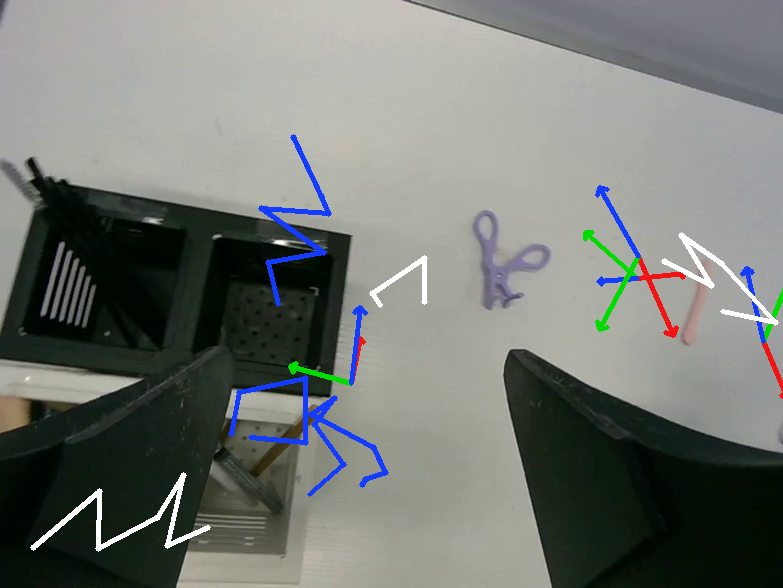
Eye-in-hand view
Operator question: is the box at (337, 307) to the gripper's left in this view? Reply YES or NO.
YES
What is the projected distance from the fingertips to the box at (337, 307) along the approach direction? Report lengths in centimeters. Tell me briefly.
10.8 cm from the fingertips.
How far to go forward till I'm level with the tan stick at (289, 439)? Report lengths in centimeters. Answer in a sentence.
That'd be 3.8 cm.
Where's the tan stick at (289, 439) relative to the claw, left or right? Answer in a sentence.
Pretty sure it's left.
